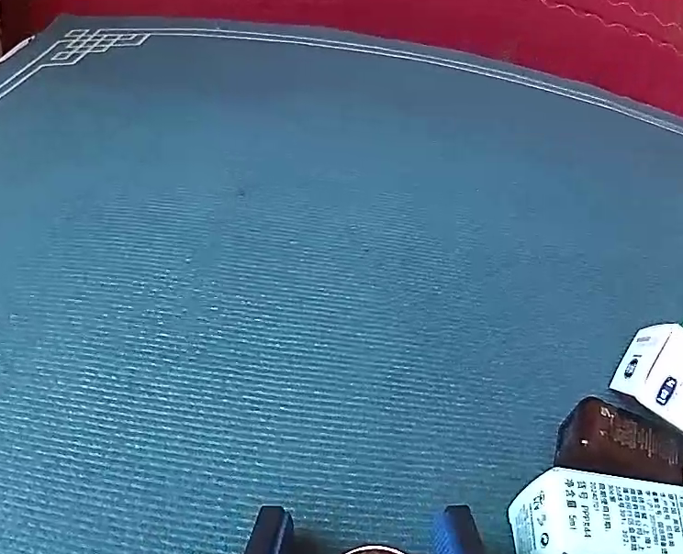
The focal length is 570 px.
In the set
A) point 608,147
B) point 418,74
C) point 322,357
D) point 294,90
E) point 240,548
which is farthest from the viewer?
point 418,74

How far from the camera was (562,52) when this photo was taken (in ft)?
1.662

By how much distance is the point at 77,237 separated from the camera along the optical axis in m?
0.198

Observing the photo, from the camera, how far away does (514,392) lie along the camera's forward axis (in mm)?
169

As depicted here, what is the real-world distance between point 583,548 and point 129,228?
0.605ft

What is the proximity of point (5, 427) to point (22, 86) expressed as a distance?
266 millimetres

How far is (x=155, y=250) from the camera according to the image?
0.197 meters

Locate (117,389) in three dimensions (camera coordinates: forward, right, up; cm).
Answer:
(14.9, -6.4, -3.0)

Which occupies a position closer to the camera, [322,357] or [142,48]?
[322,357]

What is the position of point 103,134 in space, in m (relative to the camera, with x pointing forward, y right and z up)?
(0.261, -0.118, 0.076)

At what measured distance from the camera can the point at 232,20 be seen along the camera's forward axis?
0.436m

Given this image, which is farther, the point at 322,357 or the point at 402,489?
the point at 322,357

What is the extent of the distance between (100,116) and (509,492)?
10.51 inches

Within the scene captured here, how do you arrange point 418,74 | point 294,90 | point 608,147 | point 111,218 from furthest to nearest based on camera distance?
point 418,74 > point 608,147 > point 294,90 > point 111,218

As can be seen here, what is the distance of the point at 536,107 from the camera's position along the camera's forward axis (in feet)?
1.253

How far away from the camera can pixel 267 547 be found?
0.089m

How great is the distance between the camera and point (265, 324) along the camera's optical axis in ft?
0.578

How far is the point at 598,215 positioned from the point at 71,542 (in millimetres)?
271

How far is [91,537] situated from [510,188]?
0.238 meters

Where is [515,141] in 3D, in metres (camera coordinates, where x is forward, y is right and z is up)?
(0.321, 0.102, 0.084)

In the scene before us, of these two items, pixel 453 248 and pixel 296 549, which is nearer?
pixel 296 549

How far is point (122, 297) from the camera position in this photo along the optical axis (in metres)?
0.176

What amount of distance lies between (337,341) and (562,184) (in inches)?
7.12
